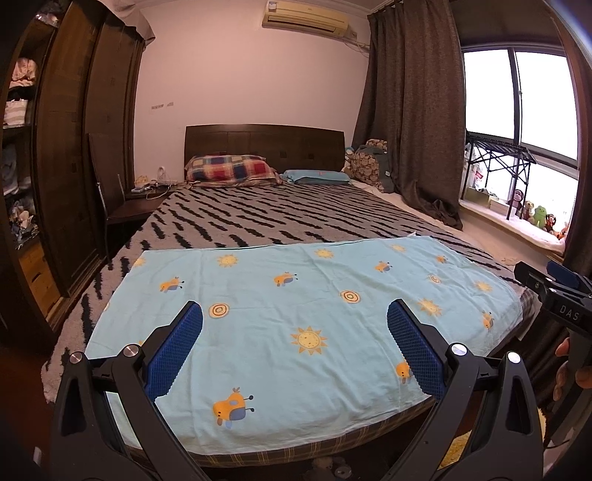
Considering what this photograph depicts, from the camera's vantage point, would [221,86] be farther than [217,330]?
Yes

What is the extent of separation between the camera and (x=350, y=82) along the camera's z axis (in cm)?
187.5

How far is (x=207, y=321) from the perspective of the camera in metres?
0.401

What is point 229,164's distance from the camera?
1.540 metres

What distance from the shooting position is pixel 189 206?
113.6 centimetres

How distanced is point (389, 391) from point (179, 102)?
2281 millimetres

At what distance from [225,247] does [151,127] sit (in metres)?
1.731

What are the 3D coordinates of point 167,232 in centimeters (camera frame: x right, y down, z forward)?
(-50.0, -2.4, 78.6)

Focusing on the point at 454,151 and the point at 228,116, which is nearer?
the point at 454,151

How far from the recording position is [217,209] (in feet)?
3.666

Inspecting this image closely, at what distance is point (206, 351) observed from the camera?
0.330 meters

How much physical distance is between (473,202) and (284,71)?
1951 millimetres

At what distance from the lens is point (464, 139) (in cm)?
101.8

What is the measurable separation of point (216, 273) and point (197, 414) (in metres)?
0.377

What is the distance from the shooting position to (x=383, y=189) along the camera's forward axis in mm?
1710

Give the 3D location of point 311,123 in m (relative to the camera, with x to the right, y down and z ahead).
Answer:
(0.140, -1.093, 1.966)

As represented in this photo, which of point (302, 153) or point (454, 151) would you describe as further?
point (302, 153)

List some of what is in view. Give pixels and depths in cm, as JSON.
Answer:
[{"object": "blue sheet", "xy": [296, 314], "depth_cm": 44.4}]
